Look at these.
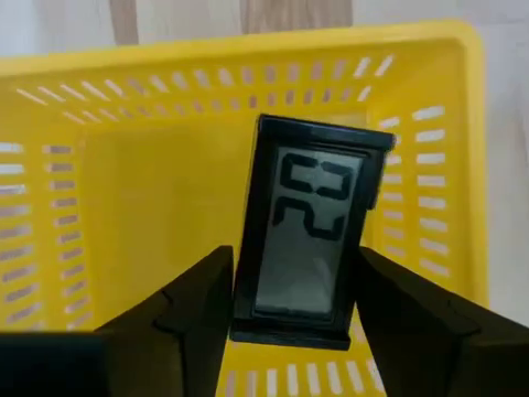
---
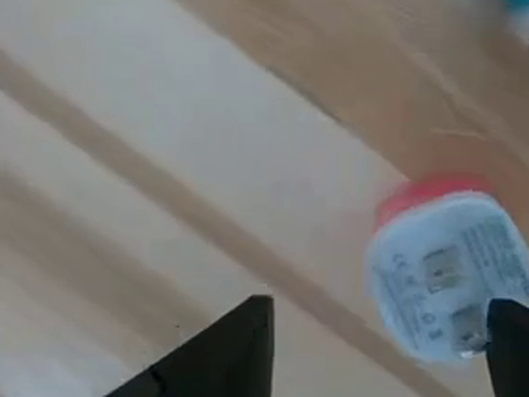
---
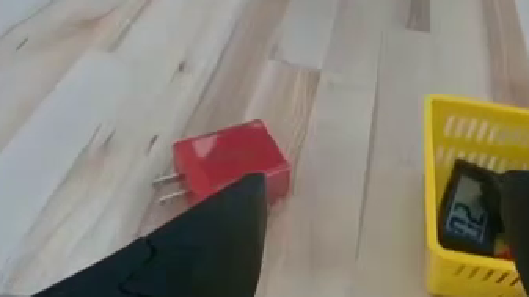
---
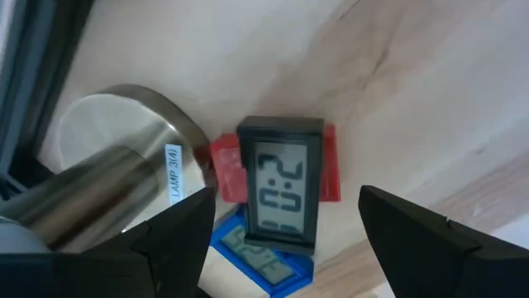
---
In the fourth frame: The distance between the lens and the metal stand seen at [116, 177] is 5.2in.
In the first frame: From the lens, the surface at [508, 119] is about 5.8in away.
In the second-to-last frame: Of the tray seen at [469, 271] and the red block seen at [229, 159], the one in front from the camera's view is the tray.
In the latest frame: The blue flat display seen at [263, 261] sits 6.5in from the camera.
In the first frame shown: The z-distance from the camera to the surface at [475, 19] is 5.6in.
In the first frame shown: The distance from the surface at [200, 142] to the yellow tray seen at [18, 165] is 2.6in.
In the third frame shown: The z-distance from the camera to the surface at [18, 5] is 17.3in.
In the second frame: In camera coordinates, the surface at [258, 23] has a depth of 5.3in.
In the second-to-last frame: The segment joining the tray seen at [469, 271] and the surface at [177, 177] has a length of 7.1in.
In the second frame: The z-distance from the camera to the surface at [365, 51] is 5.2in.
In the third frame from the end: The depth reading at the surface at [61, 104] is 5.8in.
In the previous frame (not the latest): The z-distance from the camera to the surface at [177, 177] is 12.9in.
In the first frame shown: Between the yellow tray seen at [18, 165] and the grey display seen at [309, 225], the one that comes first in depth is the grey display.
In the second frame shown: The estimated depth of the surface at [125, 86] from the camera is 5.7in.
